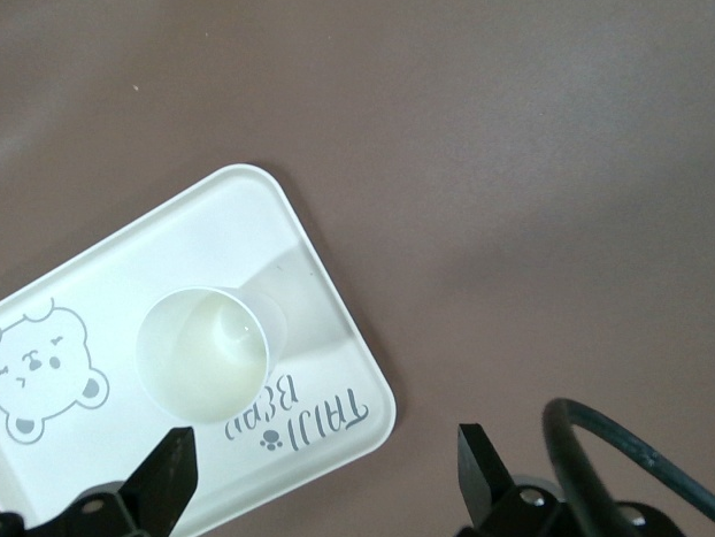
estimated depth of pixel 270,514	33 cm.
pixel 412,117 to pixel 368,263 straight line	10 cm.
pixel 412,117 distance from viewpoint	30 cm.
